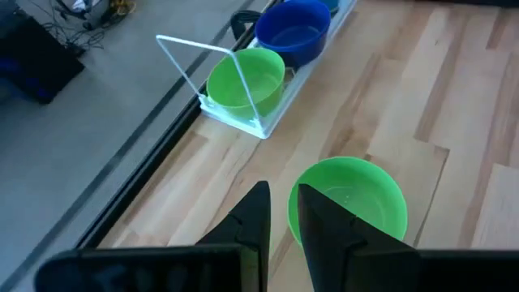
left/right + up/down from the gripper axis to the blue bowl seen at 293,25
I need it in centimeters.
Right: 4.3 centimeters, up: 10.2 centimeters
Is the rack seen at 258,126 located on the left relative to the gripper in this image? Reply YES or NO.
YES
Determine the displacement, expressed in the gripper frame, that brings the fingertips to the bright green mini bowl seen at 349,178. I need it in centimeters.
Right: 9.3 centimeters, down: 8.5 centimeters, forward: 18.4 centimeters
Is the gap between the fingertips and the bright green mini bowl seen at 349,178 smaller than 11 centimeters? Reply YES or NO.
NO
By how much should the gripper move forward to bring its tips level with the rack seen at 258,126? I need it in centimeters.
27.2 centimeters
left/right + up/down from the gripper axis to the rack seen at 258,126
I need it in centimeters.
Left: 1.6 centimeters, down: 4.4 centimeters
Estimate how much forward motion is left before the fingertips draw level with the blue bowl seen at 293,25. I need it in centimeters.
41.0 centimeters
